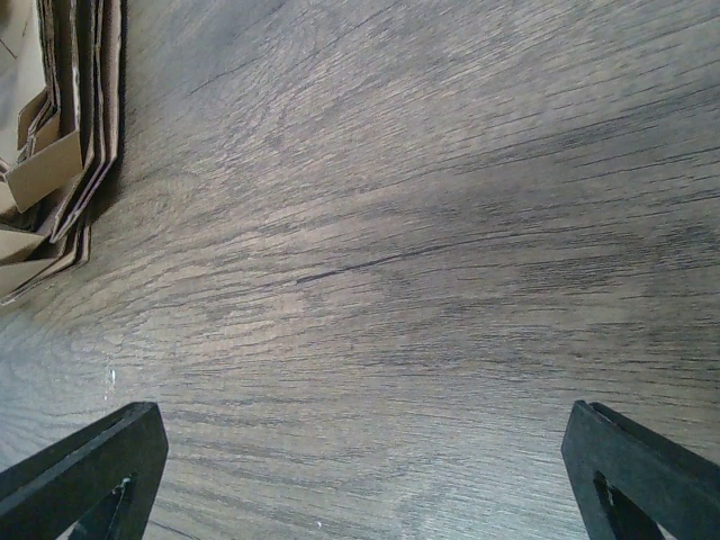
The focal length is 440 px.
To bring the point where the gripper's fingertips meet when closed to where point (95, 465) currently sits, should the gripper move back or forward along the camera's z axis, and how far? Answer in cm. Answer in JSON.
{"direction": "back", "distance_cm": 2.3}

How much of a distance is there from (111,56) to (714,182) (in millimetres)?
419

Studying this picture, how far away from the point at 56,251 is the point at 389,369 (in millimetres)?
319

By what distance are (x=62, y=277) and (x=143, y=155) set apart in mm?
157

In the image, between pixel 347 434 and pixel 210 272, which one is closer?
pixel 347 434

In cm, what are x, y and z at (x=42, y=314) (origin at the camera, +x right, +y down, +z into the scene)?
(-30.0, 4.2, 41.3)

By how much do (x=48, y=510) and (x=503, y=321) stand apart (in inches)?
4.77

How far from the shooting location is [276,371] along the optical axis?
20.3 centimetres

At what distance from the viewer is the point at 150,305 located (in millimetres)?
285

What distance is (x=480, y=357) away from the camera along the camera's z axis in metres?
0.143

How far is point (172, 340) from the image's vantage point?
0.861ft

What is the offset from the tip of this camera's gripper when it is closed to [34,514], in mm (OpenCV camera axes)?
(-46, -1, -35)

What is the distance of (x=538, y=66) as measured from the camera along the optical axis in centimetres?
14.4

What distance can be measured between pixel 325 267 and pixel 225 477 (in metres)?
0.118

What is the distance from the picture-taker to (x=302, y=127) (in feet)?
0.703

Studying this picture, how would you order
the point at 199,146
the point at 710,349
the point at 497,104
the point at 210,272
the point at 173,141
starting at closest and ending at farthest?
the point at 710,349 < the point at 497,104 < the point at 210,272 < the point at 199,146 < the point at 173,141

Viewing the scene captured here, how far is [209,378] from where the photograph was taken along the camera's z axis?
0.767 feet

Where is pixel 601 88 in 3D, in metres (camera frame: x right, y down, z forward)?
(0.073, -0.055, 0.131)

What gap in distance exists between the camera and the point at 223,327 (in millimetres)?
233

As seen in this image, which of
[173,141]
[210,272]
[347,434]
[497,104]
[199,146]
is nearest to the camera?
[497,104]

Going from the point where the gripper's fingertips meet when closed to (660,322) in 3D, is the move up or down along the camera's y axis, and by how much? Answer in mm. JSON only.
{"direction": "up", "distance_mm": 21}

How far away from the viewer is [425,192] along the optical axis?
0.165 metres

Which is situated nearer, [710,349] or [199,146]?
[710,349]

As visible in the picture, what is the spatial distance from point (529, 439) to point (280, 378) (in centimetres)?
11.1

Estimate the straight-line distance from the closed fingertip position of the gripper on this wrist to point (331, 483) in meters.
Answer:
0.095

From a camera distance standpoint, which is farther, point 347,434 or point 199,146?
point 199,146

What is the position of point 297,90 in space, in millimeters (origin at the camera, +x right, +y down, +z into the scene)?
(-30, -90, 220)
